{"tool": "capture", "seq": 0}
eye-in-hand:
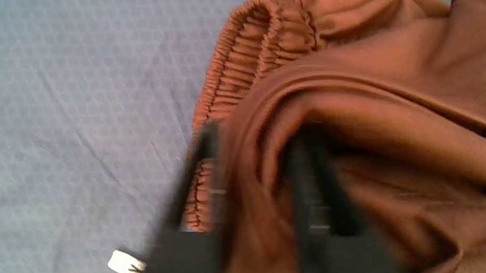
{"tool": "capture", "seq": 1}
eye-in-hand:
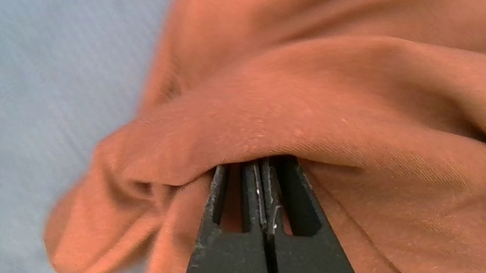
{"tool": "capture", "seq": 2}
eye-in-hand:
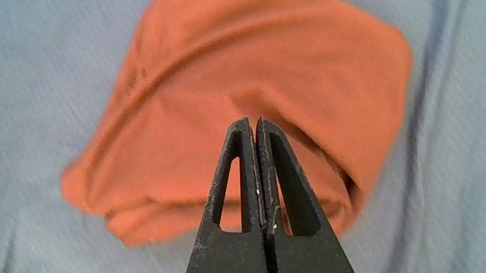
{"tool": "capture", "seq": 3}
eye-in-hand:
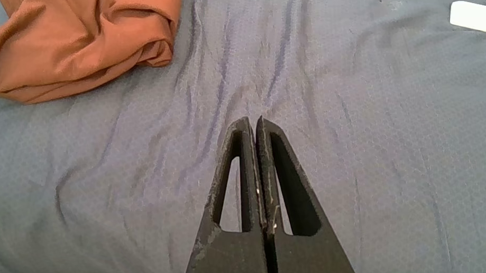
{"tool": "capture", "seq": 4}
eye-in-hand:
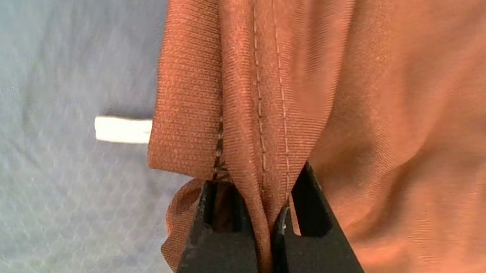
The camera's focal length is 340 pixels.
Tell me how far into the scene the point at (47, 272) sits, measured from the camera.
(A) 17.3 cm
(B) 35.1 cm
(A)

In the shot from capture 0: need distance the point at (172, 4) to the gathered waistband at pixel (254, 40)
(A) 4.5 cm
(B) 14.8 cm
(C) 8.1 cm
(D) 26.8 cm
(C)

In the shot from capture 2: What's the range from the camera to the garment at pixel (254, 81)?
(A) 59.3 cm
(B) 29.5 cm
(B)

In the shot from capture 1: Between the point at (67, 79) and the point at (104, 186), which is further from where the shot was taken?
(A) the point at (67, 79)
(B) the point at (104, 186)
(A)

